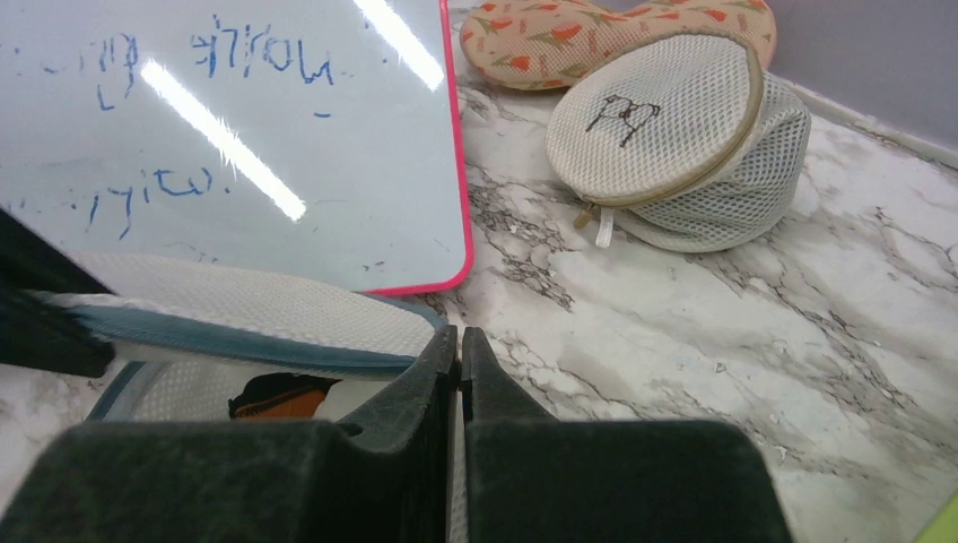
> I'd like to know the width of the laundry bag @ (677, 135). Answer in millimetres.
159
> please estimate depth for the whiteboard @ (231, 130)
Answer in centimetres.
36.2
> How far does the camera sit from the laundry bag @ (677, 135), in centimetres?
32.5
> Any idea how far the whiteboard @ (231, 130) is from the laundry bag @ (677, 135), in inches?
12.6
